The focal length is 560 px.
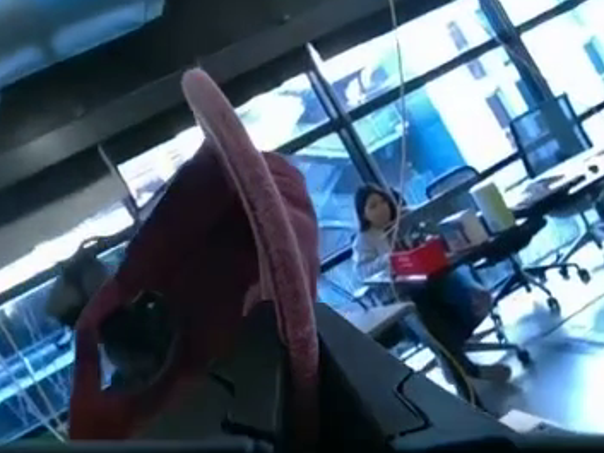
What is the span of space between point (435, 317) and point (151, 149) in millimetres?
2077

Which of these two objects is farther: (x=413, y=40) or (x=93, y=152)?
(x=413, y=40)

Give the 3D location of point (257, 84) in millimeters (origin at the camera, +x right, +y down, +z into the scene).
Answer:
(-315, -975, 3794)

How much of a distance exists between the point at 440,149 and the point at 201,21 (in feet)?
6.229

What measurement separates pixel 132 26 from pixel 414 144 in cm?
208.4

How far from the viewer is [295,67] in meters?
3.867

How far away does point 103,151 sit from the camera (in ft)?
11.643

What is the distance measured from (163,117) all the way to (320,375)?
3.816 meters

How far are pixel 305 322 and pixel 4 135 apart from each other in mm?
3766

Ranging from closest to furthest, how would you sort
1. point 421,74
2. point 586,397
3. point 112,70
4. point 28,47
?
point 586,397
point 28,47
point 112,70
point 421,74

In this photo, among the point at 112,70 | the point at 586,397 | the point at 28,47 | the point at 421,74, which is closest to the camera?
the point at 586,397

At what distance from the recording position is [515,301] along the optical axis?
3.821 meters

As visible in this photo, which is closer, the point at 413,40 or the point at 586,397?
the point at 586,397

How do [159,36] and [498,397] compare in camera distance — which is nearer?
[498,397]

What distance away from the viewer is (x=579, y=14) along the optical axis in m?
4.457

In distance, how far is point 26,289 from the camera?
335.8 cm

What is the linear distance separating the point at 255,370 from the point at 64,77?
379.9 cm

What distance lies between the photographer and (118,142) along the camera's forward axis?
3599 mm

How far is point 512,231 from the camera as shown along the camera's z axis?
2.795m

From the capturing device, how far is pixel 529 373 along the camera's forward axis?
2971 millimetres

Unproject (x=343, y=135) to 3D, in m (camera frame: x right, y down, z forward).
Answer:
(0.273, -0.631, 3.906)

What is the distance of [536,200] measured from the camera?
2.955m

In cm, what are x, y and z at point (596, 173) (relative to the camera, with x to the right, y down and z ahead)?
(146.5, -26.6, 293.3)
